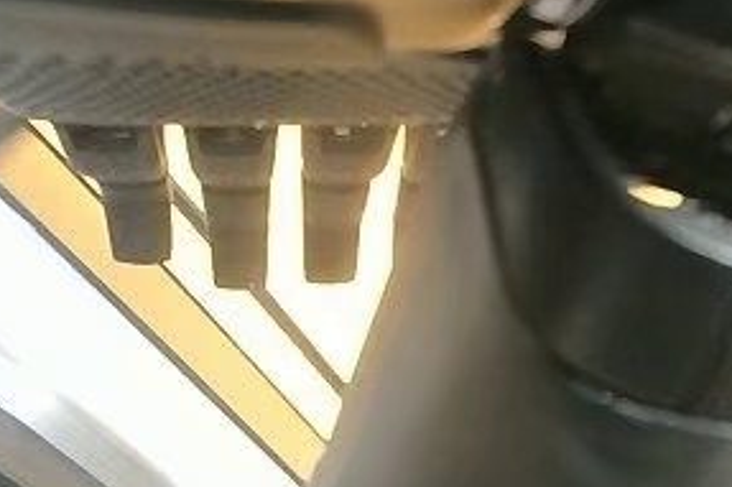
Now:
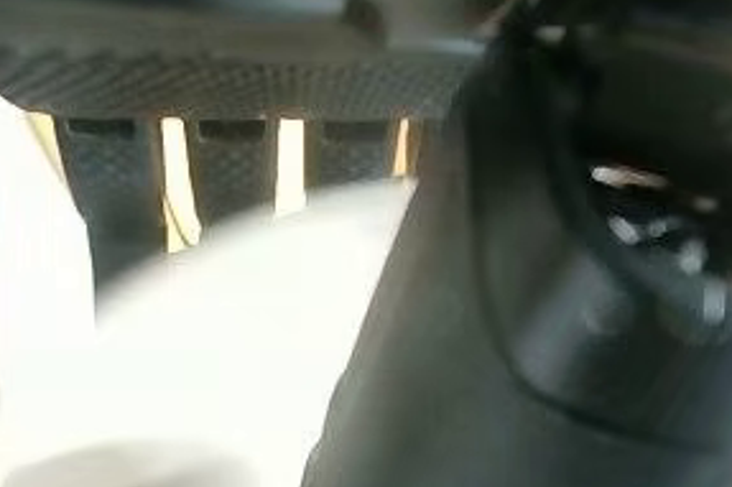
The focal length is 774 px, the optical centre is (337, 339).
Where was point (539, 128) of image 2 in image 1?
on the gripper
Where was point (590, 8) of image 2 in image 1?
on the gripper
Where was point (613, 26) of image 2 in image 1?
on the gripper
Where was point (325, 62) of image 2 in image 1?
on the gripper
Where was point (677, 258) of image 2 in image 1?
on the gripper
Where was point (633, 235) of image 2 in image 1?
on the gripper
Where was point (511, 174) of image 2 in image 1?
on the gripper
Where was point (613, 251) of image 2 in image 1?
on the gripper
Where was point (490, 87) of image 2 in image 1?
on the gripper
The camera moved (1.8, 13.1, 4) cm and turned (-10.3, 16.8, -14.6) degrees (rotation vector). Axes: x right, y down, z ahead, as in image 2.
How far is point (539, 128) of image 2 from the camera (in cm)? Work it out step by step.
In image 1: it moves with the camera, so can't triangulate
Depth by eye: about 4.9 cm
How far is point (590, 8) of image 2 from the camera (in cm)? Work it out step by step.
In image 1: it moves with the camera, so can't triangulate
Depth by eye: about 5.3 cm
